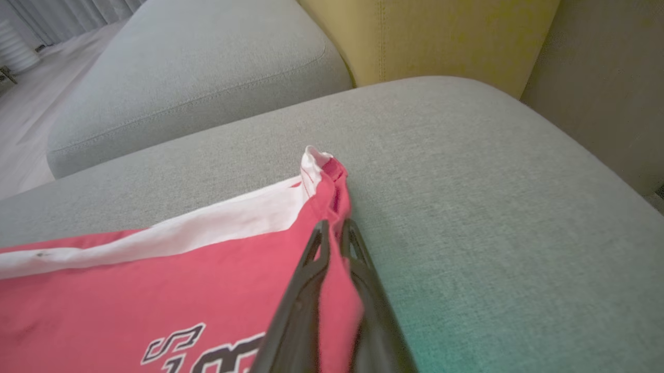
Prompt: Tell me the distance between the camera and pixel (591, 83). Use cm. Leave out the unit.
Response: 39.6

Prompt: Find the distance between pixel (581, 114) and the camera. Use cm. Leave out the unit.
Response: 42.1

Prompt: In this picture, how far from the camera is pixel (140, 300) in cm? Leave out the unit.
Response: 15.0

Prompt: I'd like the distance from the camera to pixel (458, 35). Use cm. Leave out the unit.
Response: 36.8

